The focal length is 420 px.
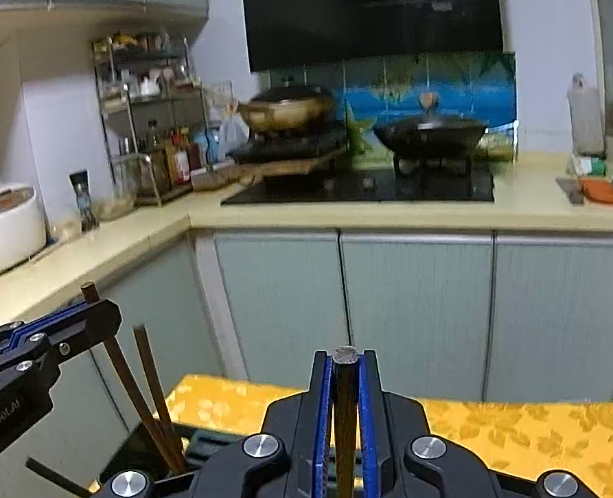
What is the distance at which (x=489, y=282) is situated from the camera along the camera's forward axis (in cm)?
90.8

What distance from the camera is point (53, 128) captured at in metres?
1.113

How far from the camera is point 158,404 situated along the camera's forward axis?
0.240 m

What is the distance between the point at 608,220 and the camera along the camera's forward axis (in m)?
0.746

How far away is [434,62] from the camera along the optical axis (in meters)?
1.271

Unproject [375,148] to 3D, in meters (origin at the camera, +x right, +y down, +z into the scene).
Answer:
(0.243, -0.358, 1.466)

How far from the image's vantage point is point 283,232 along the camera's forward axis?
1.072m

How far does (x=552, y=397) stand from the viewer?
0.950 metres

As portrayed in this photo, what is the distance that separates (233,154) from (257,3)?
0.582m

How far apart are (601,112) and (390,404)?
54.15 inches

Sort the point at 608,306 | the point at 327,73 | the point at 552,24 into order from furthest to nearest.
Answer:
the point at 327,73 > the point at 552,24 > the point at 608,306

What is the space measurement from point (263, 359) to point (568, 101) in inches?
51.16

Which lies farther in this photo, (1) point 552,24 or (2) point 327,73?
(2) point 327,73

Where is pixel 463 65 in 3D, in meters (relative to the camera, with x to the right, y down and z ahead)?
(0.505, -0.613, 1.240)

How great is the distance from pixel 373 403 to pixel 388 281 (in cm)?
93.6

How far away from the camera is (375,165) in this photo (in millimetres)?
1413

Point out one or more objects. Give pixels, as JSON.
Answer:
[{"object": "dark chopstick", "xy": [345, 466]}]

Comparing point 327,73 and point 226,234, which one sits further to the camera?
point 327,73
